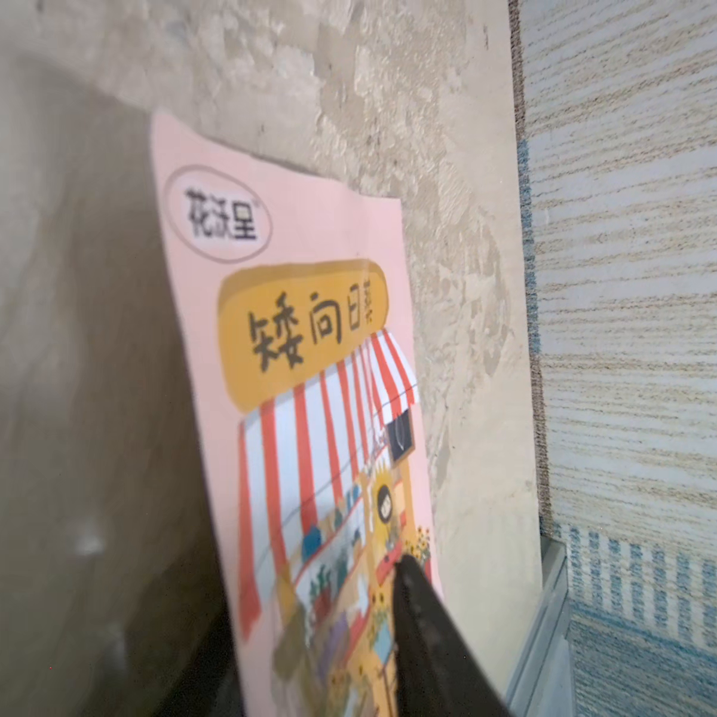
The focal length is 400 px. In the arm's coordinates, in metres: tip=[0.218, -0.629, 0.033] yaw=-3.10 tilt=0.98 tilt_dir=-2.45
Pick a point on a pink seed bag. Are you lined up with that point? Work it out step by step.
Pink seed bag: pixel (307, 372)
Going straight down, the gripper lands at: (335, 575)
Error right in the image: about -0.015 m
Error up in the image: about 0.046 m
Image right, in the arm's axes = (cos(yaw), sin(yaw)) = (cos(-3.10), sin(-3.10)) = (-0.999, -0.042)
Image up, in the arm's axes = (-sin(yaw), cos(yaw)) = (0.042, -0.999)
Move = error right * image right + error up * image up = -0.015 * (-0.999, -0.042) + 0.046 * (0.042, -0.999) = (0.017, -0.045) m
New position = tip + move = (0.218, -0.629) + (0.017, -0.045) = (0.235, -0.674) m
Length of the move = sqrt(0.017^2 + (-0.045)^2) = 0.048 m
Lined up (within 0.02 m)? 0.048 >= 0.02, so no
